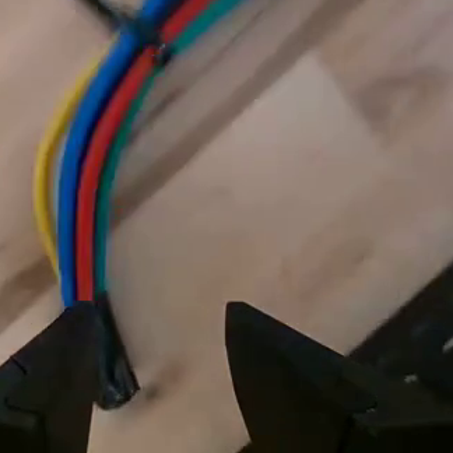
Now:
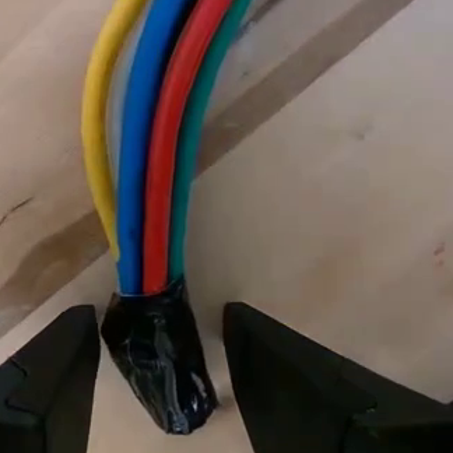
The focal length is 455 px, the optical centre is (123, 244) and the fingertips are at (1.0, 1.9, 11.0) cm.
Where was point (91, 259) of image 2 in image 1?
[47, 287]
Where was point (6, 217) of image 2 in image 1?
out of view
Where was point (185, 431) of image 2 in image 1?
[113, 406]
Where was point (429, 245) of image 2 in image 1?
[280, 263]
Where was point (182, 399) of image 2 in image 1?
[109, 378]
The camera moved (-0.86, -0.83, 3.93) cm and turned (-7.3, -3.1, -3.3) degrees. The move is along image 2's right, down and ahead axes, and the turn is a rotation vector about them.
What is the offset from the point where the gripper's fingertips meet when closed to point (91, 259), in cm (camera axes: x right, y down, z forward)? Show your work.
In image 1: (47, 287)
Lens distortion: small
Without the rotation = (47, 287) rotated by (7.3, 3.1, 3.3) degrees = (72, 225)
Shift in y = 225 - 259 = -34 px
Pixels from centre = 225 - 244 = -19 px
Depth = (focal length * move down - pixels from centre * move ahead) / shift = (455 * (-0.83) - (-19) * 3.93) / (-34) = (-377.65 - (-74.67)) / (-34) = -302.98 / (-34) = 8.9 cm
Right of the camera = (x - centre x) * depth / focal length = (91 - 123) * 8.9 / 455 = -0.6 cm
Down from the camera = (y - centre y) * depth / focal length = (259 - 244) * 8.9 / 455 = 0.3 cm
Offset = (right, down, depth) - fingertips = (-0.6, 0.3, 8.9) - (1.0, 1.9, 11.0) = (-1.6, -1.6, -2.1) cm
If I closed now, would that point be between the fingertips? no
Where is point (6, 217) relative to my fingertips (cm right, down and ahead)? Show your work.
In image 1: out of view, so can't triangulate
Depth ~ 9.0 cm
Right of the camera = (x - centre x) * depth / focal length = (6 - 123) * 9.0 / 455 = -2.3 cm
Down from the camera = (y - centre y) * depth / focal length = (217 - 244) * 9.0 / 455 = -0.5 cm
Offset = (right, down, depth) - fingertips = (-2.3, -0.5, 9.0) - (1.0, 1.9, 11.0) = (-3.3, -2.4, -2.0) cm
If I closed now, would that point be between the fingertips? no
